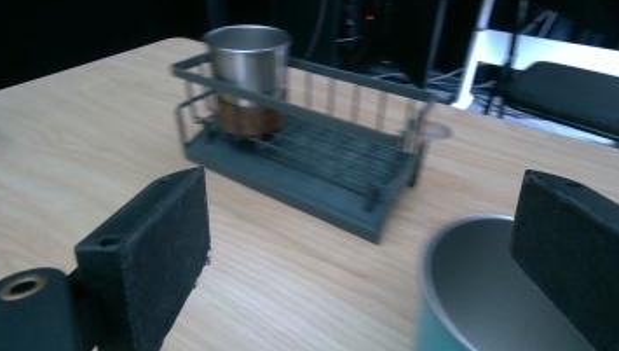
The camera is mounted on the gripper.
Which is more close to camera, pixel (35, 337) or the cup @ (483, 330)?
pixel (35, 337)
